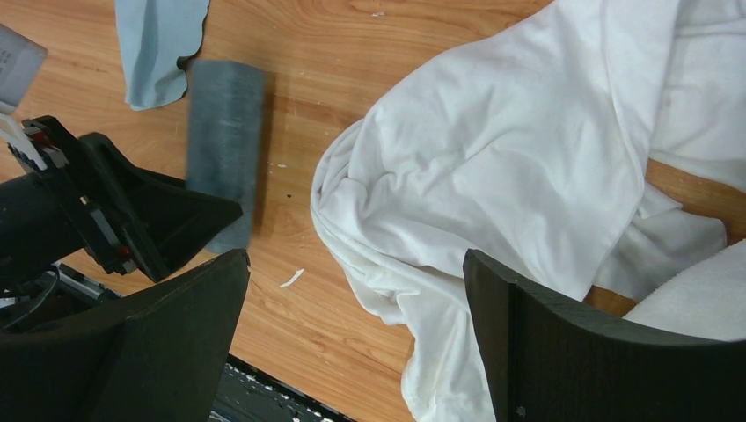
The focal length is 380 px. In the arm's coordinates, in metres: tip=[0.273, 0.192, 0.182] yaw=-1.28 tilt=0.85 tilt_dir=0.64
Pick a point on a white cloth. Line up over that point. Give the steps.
White cloth: pixel (490, 160)
Spot straight below the gripper: (431, 219)
Error right in the picture ≈ 0.042 m
Error up in the picture ≈ 0.043 m
Picture right, in the arm's axes = (cos(yaw), sin(yaw)) = (cos(-1.28), sin(-1.28)) = (0.287, -0.958)
Picture up, in the arm's axes = (-sin(yaw), cos(yaw)) = (0.958, 0.287)
Move = error right * picture right + error up * picture up = 0.042 * (0.287, -0.958) + 0.043 * (0.958, 0.287) = (0.053, -0.028) m
New position = tip + move = (0.273, 0.192) + (0.053, -0.028) = (0.326, 0.164) m
Length of the move = sqrt(0.053^2 + (-0.028)^2) = 0.060 m
Lined up already (within 0.02 m)? 0.060 >= 0.02, so no
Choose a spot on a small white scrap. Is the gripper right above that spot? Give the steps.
Small white scrap: pixel (286, 285)
Spot straight below the gripper: (431, 219)
Error right in the picture ≈ -0.144 m
Error up in the picture ≈ -0.072 m
Picture right, in the arm's axes = (cos(yaw), sin(yaw)) = (cos(-1.28), sin(-1.28)) = (0.287, -0.958)
Picture up, in the arm's axes = (-sin(yaw), cos(yaw)) = (0.958, 0.287)
Move = error right * picture right + error up * picture up = -0.144 * (0.287, -0.958) + (-0.072) * (0.958, 0.287) = (-0.110, 0.117) m
New position = tip + move = (0.273, 0.192) + (-0.110, 0.117) = (0.163, 0.309) m
Length of the move = sqrt((-0.110)^2 + 0.117^2) = 0.161 m
Lined up (within 0.02 m)? 0.161 >= 0.02, so no
